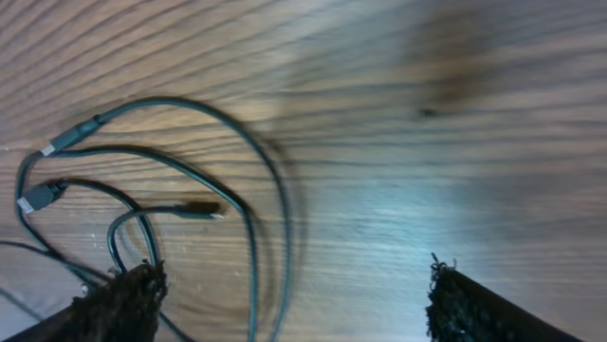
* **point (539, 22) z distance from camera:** 10 cm
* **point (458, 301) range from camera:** 8 cm
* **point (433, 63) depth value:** 12 cm
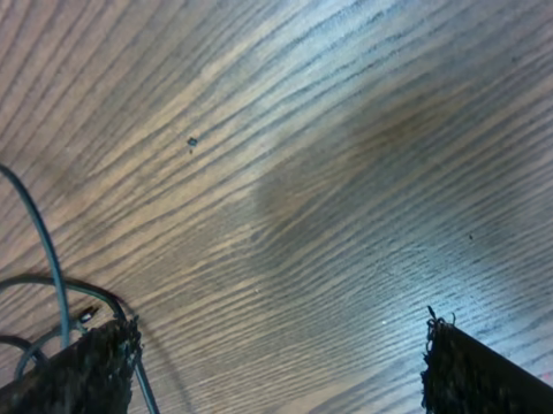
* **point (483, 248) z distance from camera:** 15 cm
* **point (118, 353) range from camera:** 8 cm
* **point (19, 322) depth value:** 25 cm
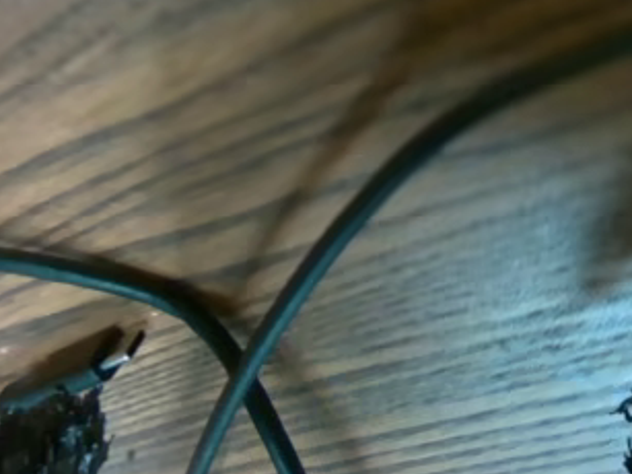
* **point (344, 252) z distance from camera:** 12 cm
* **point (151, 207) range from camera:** 13 cm
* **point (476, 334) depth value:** 12 cm
